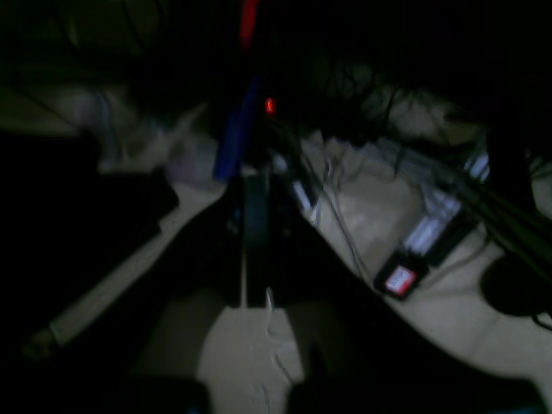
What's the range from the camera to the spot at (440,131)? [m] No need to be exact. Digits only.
0.84
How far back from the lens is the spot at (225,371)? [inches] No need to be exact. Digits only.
54
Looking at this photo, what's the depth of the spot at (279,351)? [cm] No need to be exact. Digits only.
129
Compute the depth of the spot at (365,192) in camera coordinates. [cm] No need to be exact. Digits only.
96
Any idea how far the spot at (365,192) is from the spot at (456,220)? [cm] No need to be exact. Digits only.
26
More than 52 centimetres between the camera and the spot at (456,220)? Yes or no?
Yes
